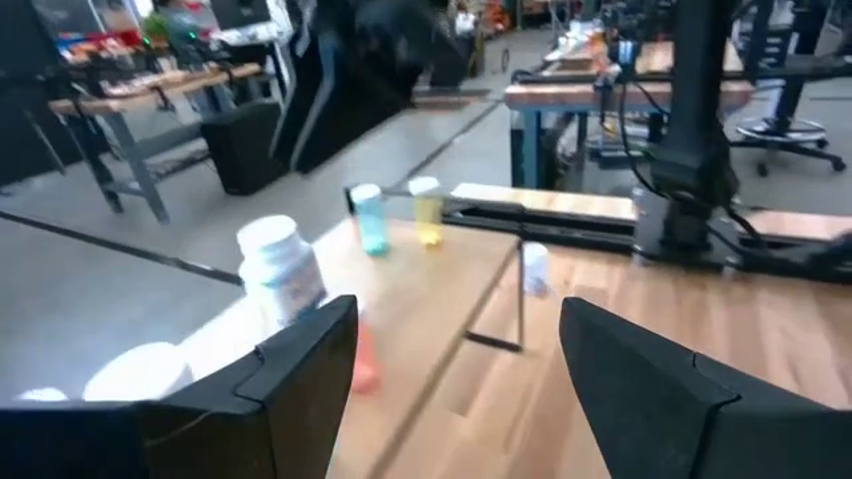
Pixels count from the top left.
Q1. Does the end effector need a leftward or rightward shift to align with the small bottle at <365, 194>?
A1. Left

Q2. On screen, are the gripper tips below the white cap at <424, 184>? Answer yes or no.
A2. Yes

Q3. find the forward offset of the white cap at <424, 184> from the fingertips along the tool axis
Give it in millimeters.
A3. ~292 mm

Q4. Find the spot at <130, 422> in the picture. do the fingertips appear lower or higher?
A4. Higher

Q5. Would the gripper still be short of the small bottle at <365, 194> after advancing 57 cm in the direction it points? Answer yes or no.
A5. No

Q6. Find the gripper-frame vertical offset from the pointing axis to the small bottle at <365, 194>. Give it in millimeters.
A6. 38 mm down

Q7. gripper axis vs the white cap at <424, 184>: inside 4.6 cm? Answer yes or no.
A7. Yes

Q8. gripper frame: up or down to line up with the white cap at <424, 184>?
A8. Down

